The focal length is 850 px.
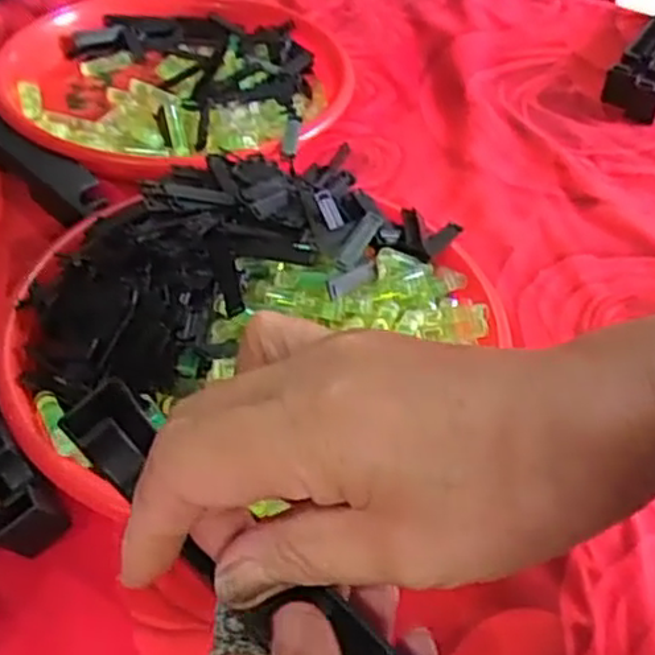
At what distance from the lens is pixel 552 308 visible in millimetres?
504

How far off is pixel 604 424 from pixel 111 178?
420 millimetres

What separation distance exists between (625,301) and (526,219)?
0.088 meters

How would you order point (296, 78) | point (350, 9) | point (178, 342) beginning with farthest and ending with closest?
point (350, 9) > point (296, 78) > point (178, 342)

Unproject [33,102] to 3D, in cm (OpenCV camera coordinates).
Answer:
(-20.4, -15.6, 59.6)

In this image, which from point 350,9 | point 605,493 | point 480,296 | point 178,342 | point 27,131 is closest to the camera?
point 605,493

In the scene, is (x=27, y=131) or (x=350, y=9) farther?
(x=350, y=9)

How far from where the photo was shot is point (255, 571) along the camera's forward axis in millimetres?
238

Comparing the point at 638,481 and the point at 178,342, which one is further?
the point at 178,342

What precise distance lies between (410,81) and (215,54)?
0.500ft

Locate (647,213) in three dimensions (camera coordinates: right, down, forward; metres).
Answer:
(0.219, -0.078, 0.571)

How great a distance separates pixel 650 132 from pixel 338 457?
551 mm

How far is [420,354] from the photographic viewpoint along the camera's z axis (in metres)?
0.222

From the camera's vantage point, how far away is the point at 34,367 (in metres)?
0.416

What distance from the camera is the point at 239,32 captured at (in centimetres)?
67.6

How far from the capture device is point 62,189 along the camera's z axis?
52.3cm

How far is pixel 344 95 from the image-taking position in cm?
60.4

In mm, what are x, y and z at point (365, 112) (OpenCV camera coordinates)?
(28, -162, 639)

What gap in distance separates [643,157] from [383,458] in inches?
20.11

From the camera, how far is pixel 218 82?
622 mm

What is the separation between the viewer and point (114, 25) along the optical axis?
672 mm

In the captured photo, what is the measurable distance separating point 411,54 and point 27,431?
454 millimetres

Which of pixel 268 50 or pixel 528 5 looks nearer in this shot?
pixel 268 50
